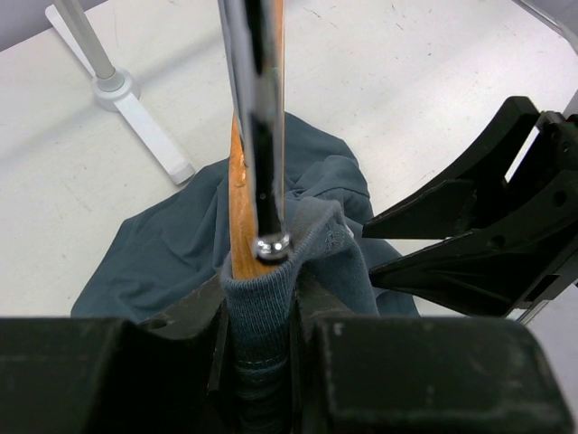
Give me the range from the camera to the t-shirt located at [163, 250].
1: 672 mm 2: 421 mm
2
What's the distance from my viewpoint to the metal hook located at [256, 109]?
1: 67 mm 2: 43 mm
1
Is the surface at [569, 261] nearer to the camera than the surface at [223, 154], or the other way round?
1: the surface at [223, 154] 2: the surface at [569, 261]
2
